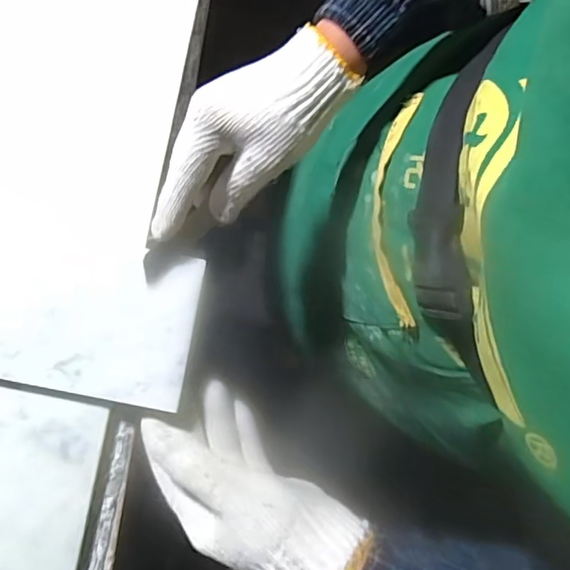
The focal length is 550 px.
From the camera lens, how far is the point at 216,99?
320 mm

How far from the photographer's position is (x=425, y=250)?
307 millimetres

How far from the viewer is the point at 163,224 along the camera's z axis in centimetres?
34.3

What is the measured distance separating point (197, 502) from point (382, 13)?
30.7 cm

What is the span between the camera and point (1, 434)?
13.97 inches

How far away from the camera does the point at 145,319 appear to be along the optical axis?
36.7 centimetres

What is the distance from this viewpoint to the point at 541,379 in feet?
0.712

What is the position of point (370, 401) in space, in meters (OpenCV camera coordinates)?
(0.068, 0.096, 0.510)

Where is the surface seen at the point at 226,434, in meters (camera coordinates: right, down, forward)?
(-0.046, 0.102, 0.402)

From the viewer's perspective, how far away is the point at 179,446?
33.1 centimetres

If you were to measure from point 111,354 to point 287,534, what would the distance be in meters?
0.151

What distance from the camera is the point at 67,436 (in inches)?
14.31

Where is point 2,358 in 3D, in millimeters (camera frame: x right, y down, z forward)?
(-190, 48, 350)

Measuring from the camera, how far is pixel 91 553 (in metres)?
0.375
